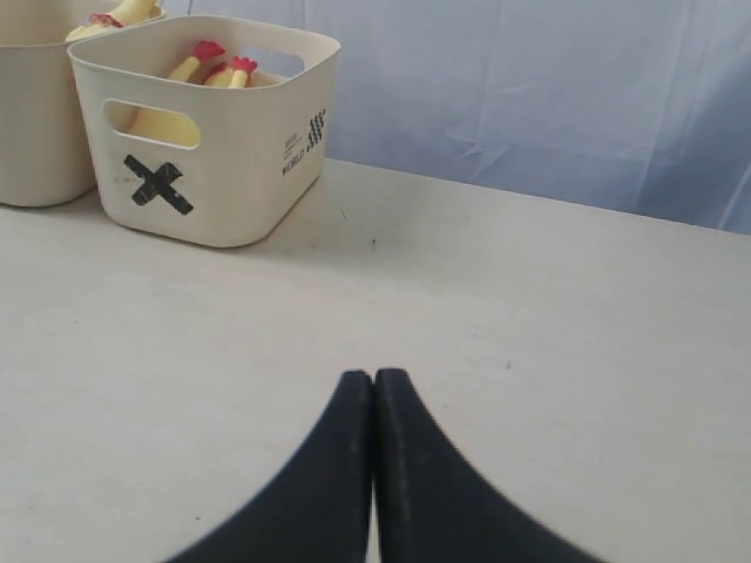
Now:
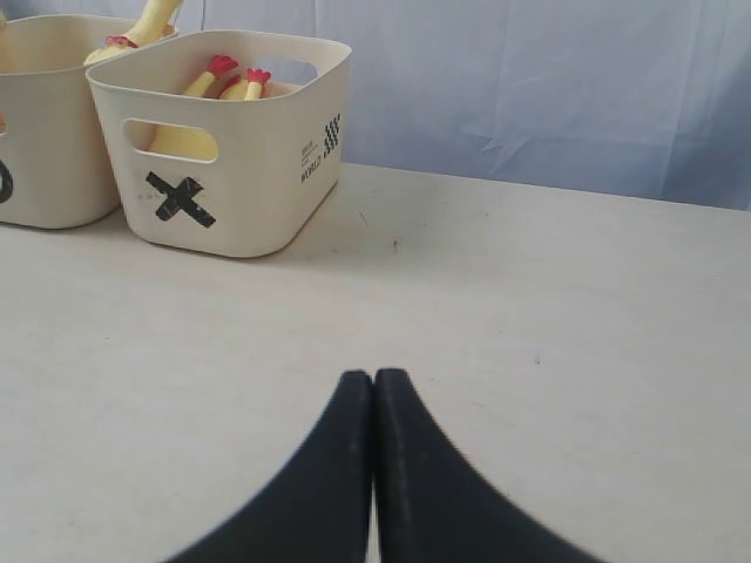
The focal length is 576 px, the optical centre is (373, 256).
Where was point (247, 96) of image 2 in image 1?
[232, 84]
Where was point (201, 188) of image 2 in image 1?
[180, 174]
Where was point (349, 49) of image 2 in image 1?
[338, 45]
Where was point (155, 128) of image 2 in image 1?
[136, 110]
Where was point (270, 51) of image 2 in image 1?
[258, 40]
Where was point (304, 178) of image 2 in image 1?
[286, 171]
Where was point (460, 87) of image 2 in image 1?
[446, 90]
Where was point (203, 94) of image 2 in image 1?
[187, 79]
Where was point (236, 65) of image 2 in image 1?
[222, 52]
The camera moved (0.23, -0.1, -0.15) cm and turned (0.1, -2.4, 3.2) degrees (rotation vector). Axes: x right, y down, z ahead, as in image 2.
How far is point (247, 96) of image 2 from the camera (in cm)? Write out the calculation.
In image 1: (232, 84)
Lens distortion: small
With the camera's turn undone = (232, 84) rotated by (-0.1, 2.4, -3.2) degrees = (248, 94)
Shift in y = 94 - 96 = -2 px, too small to triangulate
Depth ≈ 59.3 cm
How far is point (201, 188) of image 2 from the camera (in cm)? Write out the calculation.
In image 1: (180, 174)
Lens distortion: small
With the camera's turn undone = (180, 174) rotated by (-0.1, 2.4, -3.2) degrees = (202, 186)
Shift in y = 186 - 188 = -2 px, too small to triangulate
Depth ≈ 45.3 cm
